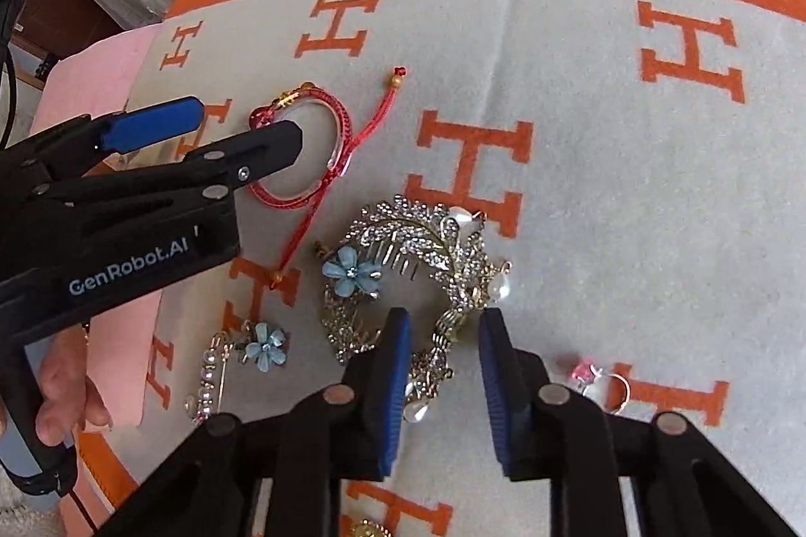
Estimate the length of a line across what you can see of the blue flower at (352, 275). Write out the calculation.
Actual size ≈ 2.1 cm
Opposite edges: (327, 260), (376, 291)
Apparent size = √((376 - 327)² + (291 - 260)²) = 58 px
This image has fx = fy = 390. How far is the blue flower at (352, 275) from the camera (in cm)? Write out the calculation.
Depth = focal length · actual size / apparent size = 390 · 2.1 / 58 = 14.1 cm
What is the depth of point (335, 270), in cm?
13.5
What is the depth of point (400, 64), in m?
0.167
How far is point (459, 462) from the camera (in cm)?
12.3
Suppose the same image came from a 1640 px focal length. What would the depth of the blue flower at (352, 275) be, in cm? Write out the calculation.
Depth = focal length · actual size / apparent size = 1640 · 2.1 / 58 = 59.4 cm
